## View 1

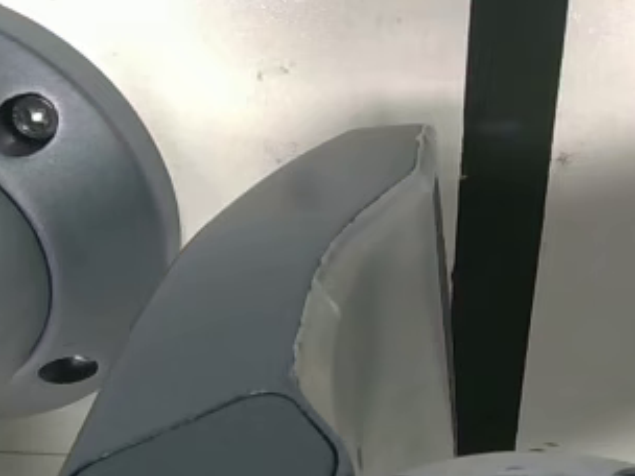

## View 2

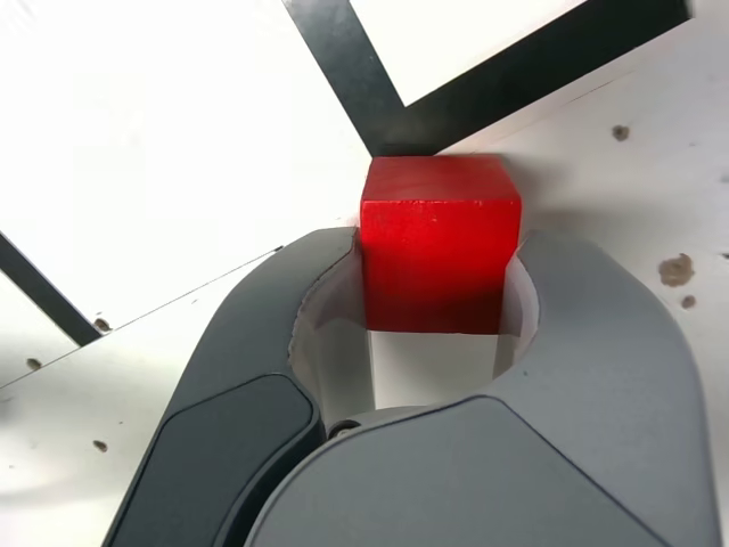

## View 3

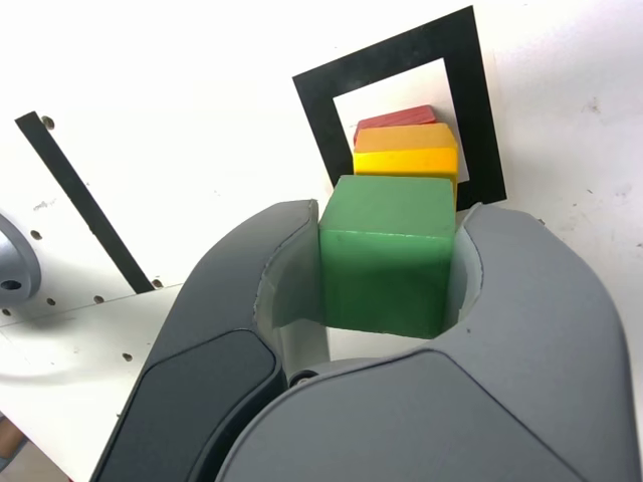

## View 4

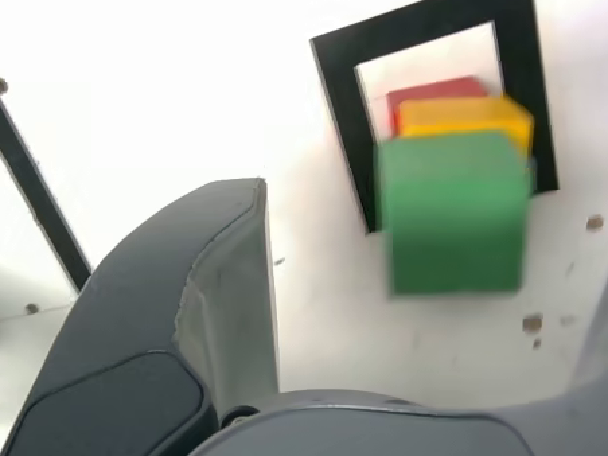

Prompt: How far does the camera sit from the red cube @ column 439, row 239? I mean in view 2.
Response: approx. 10.8 cm

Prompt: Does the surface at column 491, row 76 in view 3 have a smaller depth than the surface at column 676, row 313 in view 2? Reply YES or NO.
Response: NO

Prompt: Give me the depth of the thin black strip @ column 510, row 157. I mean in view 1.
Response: approx. 17.8 cm

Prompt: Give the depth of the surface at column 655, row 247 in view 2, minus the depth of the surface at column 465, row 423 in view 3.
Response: 10.1 cm

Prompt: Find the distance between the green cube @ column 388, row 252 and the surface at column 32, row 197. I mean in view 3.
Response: approx. 30.0 cm

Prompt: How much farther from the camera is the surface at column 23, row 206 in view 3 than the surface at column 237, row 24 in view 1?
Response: 12.8 cm

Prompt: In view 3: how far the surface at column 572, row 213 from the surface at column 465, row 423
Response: approx. 22.4 cm

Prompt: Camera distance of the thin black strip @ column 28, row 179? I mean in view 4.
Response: approx. 29.7 cm

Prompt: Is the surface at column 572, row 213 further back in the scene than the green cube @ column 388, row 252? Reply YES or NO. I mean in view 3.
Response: YES

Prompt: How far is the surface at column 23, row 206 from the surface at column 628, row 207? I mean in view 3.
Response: approx. 41.1 cm

